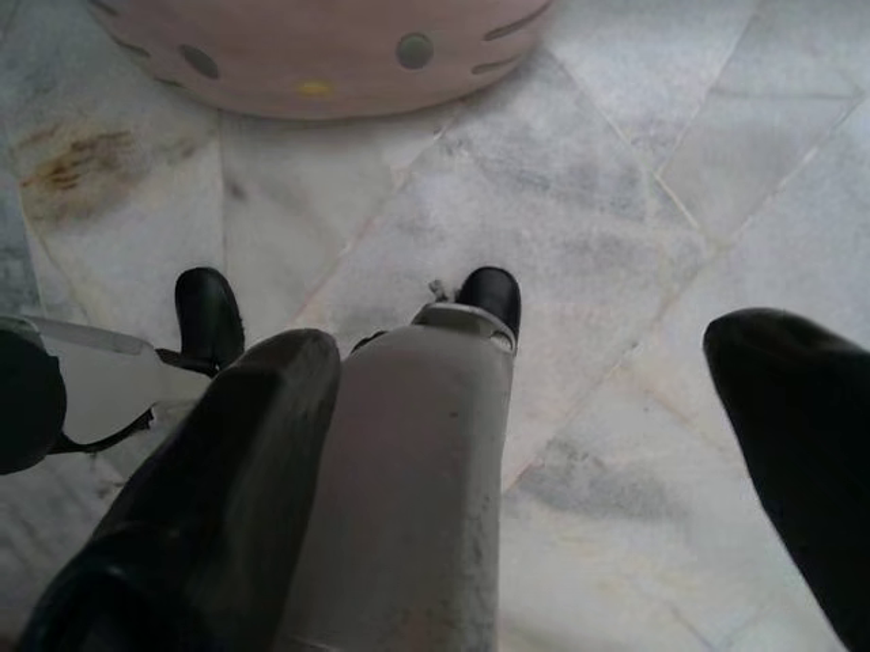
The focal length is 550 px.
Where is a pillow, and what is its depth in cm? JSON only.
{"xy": [320, 56], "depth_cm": 45.0}
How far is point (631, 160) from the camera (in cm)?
58.6
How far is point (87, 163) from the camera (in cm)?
63.8
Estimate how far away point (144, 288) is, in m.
0.65
